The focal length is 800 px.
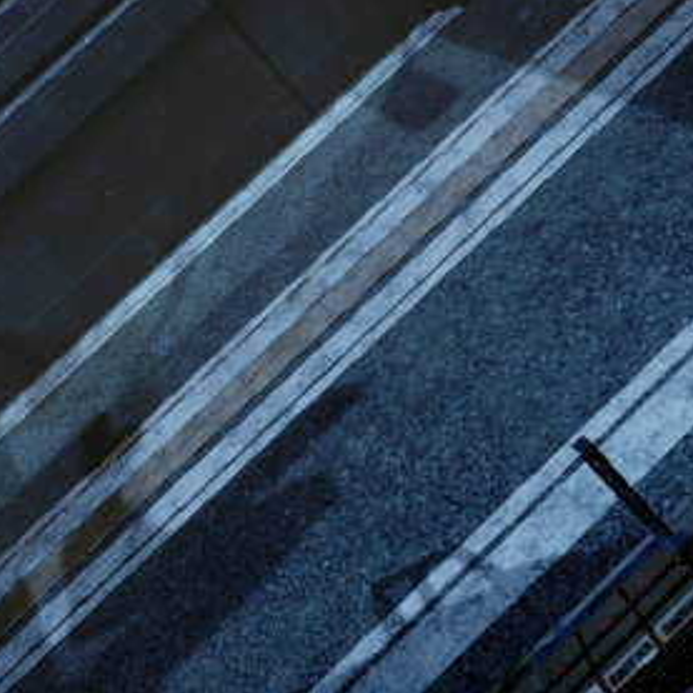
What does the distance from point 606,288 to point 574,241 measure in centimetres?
82

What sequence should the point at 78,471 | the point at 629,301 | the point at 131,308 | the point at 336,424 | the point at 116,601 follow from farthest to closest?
the point at 131,308
the point at 78,471
the point at 116,601
the point at 336,424
the point at 629,301

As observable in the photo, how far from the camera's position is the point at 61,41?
11.5 meters

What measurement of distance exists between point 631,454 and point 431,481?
1793 mm

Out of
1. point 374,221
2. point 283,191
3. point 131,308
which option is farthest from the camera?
point 131,308

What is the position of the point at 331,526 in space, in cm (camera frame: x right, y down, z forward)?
(-7, 157, 722)

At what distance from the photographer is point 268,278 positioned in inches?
426

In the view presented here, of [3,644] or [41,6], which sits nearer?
[3,644]

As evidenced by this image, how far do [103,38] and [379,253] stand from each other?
212 inches

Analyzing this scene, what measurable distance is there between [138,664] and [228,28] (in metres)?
8.83

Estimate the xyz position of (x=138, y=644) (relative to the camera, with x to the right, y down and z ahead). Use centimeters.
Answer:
(-185, 277, 801)

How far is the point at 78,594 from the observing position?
919 cm

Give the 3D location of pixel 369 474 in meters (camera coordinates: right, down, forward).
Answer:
(0.26, 1.13, 7.30)

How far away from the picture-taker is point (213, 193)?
1330 cm

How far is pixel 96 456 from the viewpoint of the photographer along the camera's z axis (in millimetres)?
10856

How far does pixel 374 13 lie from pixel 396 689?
10410mm

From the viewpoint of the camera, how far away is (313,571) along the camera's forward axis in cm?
703

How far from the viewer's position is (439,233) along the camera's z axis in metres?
8.93

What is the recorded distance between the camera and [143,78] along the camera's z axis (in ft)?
40.0

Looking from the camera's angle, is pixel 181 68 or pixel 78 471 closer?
pixel 78 471

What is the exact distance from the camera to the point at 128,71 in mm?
11892

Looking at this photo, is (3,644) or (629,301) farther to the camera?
(3,644)

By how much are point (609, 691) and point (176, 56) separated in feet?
35.6
